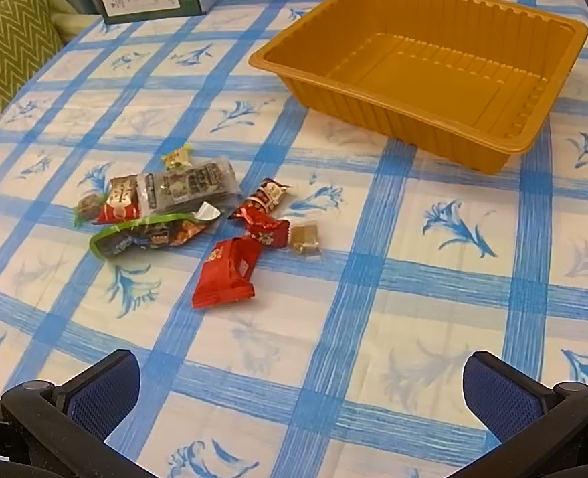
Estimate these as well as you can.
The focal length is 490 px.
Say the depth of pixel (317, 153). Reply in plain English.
Pixel (317, 153) has a depth from the camera of 45 cm.

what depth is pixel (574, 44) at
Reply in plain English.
The camera sees pixel (574, 44) at a depth of 38 cm.

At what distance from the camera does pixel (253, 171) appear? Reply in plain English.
The distance between the lens and pixel (253, 171) is 46 cm.

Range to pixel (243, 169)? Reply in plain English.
The distance from the camera to pixel (243, 169) is 46 cm.

